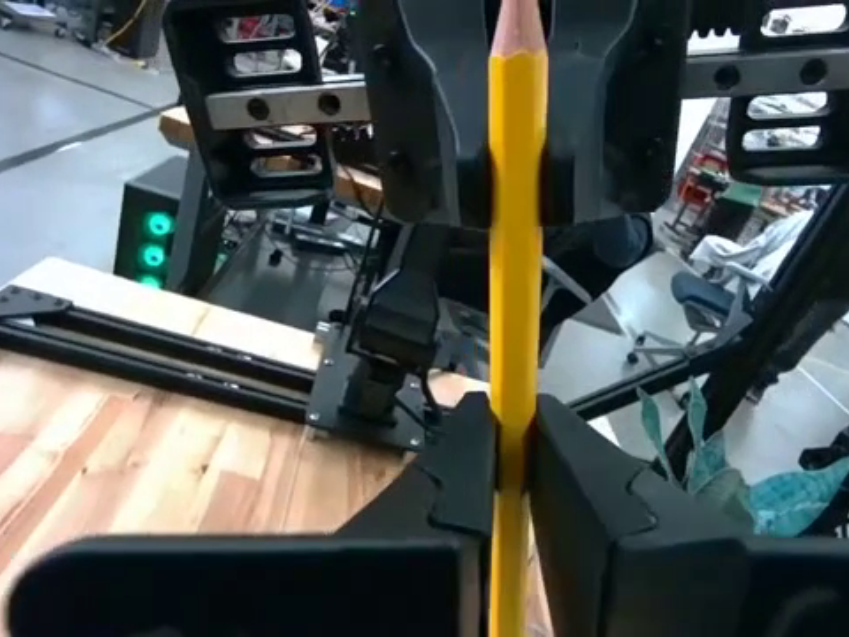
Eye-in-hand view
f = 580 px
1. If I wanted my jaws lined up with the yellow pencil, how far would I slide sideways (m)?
0.003 meters left
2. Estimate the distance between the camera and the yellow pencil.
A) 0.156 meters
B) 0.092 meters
B)
